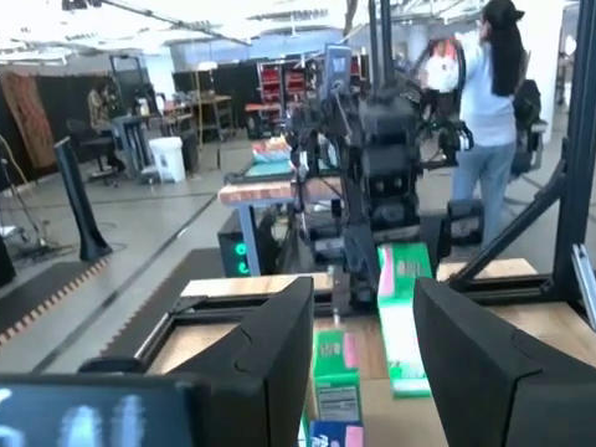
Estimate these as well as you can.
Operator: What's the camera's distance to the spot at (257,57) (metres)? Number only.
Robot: 5.20
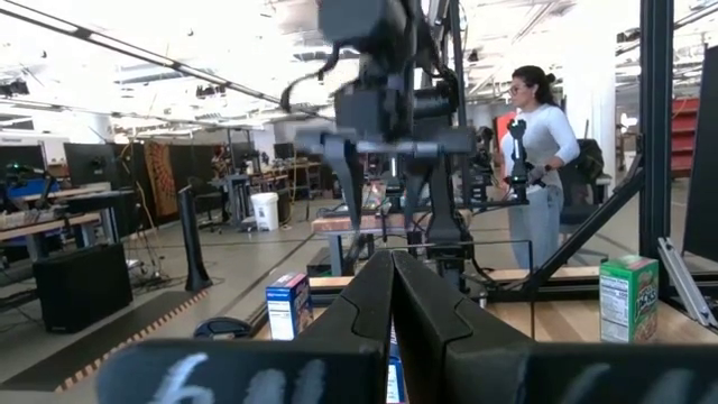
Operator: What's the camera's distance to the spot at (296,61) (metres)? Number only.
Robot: 5.21
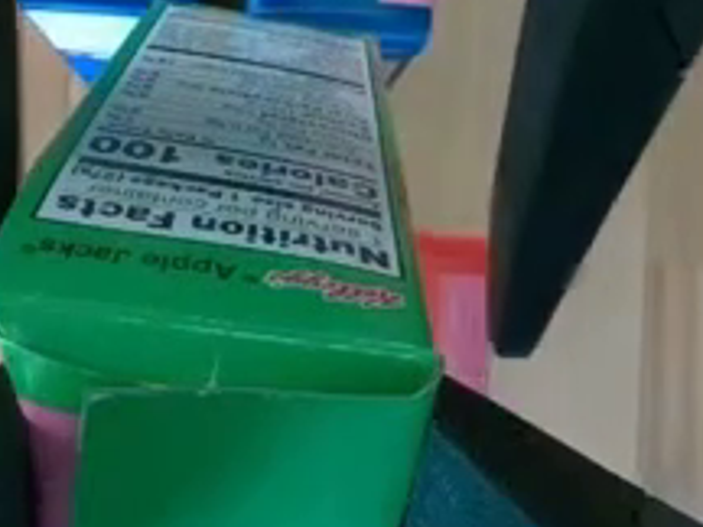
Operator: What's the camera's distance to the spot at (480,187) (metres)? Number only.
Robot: 0.37
